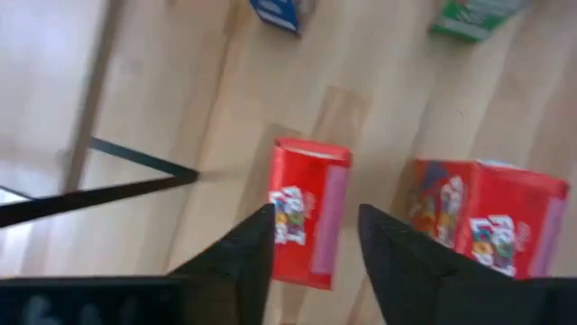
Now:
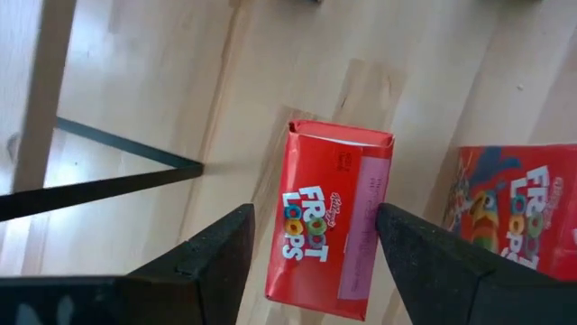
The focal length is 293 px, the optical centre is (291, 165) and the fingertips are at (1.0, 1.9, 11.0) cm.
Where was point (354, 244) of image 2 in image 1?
[324, 232]
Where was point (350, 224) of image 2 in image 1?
[320, 216]
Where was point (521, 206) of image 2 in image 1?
[446, 206]
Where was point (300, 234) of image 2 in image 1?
[284, 223]
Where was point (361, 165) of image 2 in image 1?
[328, 172]
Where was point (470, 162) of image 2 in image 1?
[421, 172]
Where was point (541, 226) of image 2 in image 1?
[455, 219]
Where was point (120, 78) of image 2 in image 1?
[125, 95]
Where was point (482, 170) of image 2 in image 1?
[428, 178]
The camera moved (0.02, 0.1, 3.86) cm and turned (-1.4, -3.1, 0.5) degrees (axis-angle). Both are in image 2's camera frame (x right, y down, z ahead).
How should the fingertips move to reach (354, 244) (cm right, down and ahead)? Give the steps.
In image 1: (324, 232)
Lens distortion: small
With the camera's turn undone = (324, 232) rotated by (1.4, 3.1, -0.5) degrees = (341, 225)
Parallax in y = 225 - 244 = -19 px
Pixels from centre = 225 - 165 = 60 px
Depth = (focal length * move down - pixels from centre * move ahead) / parallax = (293 * 0.1 - 60 * 3.86) / (-19) = (29.3 - 231.6) / (-19) = -202.3 / (-19) = 10.6 cm
Right of the camera = (x - centre x) * depth / focal length = (354 - 291) * 10.6 / 293 = 2.3 cm
Down from the camera = (y - centre y) * depth / focal length = (244 - 165) * 10.6 / 293 = 2.9 cm
From the fingertips = (right, down, depth) - fingertips = (2.3, 2.9, 10.6) - (1.0, 1.9, 11.0) = (1.3, 1.0, -0.4) cm
Between the fingers? yes
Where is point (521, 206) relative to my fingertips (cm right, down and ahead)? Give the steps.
In image 1: (446, 206)
Lens distortion: small
With the camera's turn undone = (446, 206) rotated by (1.4, 3.1, -0.5) degrees = (467, 198)
Parallax in x = 467 - 521 = -54 px
Pixels from centre = 467 - 291 = 176 px
Depth = (focal length * move right - pixels from centre * move ahead) / parallax = (293 * 0.02 - 176 * 3.86) / (-54) = (5.86 - 679.36) / (-54) = -673.5 / (-54) = 12.5 cm
Right of the camera: about 10.0 cm
Down from the camera: about 1.8 cm
From the fingertips = (right, down, depth) - fingertips = (10.0, 1.8, 12.5) - (1.0, 1.9, 11.0) = (9.0, -0.1, 1.5) cm
Between the fingers? no
